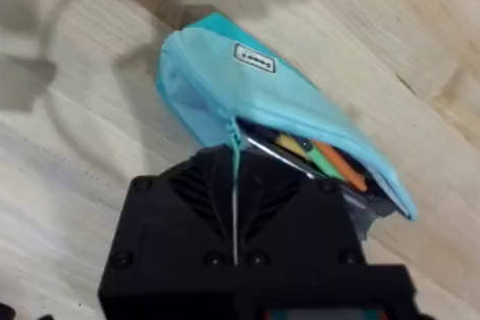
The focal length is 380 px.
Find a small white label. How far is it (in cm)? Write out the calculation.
Position in the image: (249, 57)
Opposite edges: (234, 50), (275, 67)
Apparent size = sqrt((275 - 234)**2 + (67 - 50)**2) = 44 px
Physical size ~ 3.2 cm
Distance = focal length * physical size / apparent size = 380 * 3.2 / 44 = 27.6 cm
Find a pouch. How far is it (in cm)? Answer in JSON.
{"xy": [226, 81], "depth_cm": 23.2}
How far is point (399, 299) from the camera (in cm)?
10.7
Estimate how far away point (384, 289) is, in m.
0.106
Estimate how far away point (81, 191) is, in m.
0.318
